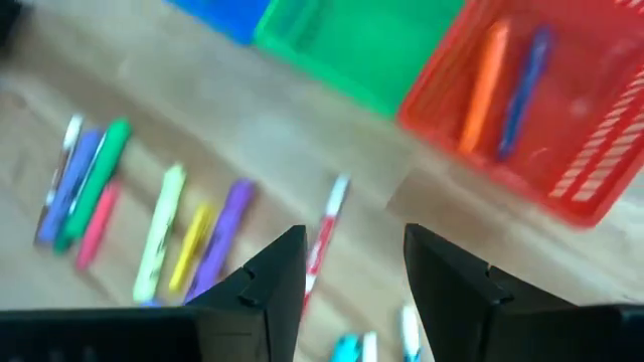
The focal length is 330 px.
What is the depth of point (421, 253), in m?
0.089
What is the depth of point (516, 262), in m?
0.217
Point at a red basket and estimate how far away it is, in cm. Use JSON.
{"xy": [574, 164], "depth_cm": 20.0}
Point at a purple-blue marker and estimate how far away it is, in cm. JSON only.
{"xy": [243, 190], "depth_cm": 26.5}
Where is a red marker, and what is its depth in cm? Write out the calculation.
Location: (93, 239)
Edges: (80, 270), (114, 180)
Span in pixels = √((114 − 80)² + (270 − 180)²) = 96 px
True span ≈ 9.9 cm
Depth = focal length × true span ÷ span in pixels = 330 × 9.9 ÷ 96 = 34.0 cm
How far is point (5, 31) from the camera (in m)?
0.373
